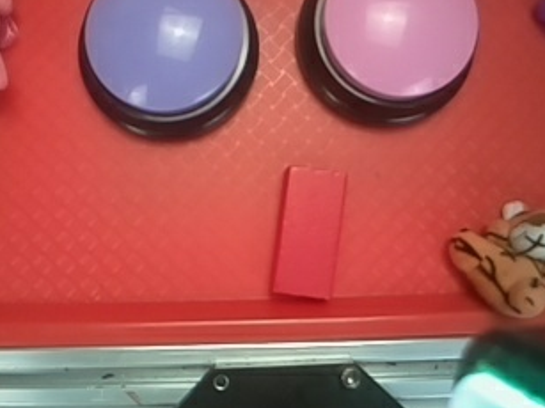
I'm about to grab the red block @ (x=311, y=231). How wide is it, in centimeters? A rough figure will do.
I'd put it at 3cm.
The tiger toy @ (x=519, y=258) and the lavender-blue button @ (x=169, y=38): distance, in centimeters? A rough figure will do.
Looks like 19cm.
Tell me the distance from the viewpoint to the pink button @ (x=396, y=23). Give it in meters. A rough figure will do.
Maybe 0.26m.
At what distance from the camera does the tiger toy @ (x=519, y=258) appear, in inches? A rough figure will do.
The tiger toy @ (x=519, y=258) sits about 11in away.
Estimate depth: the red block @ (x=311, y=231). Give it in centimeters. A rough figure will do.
Maybe 28cm.
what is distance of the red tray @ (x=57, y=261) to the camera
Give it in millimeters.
287mm from the camera.
